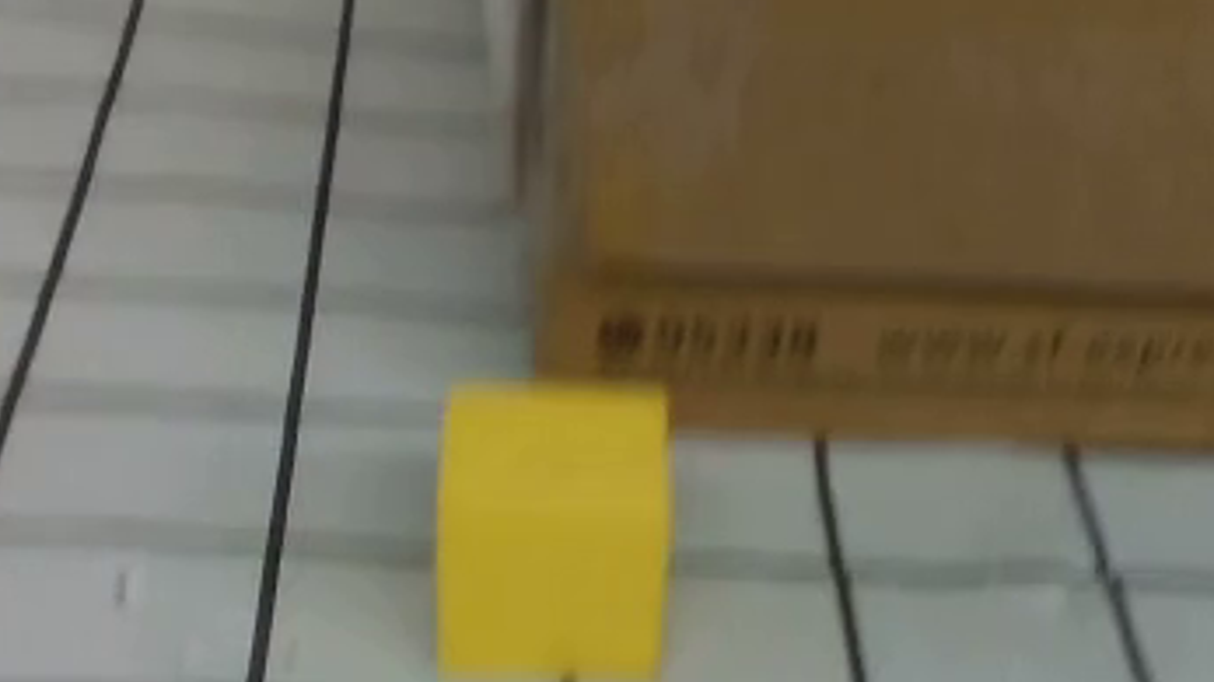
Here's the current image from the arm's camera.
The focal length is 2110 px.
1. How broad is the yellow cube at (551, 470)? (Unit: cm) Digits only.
3.7
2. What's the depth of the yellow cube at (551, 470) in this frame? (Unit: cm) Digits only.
34.6
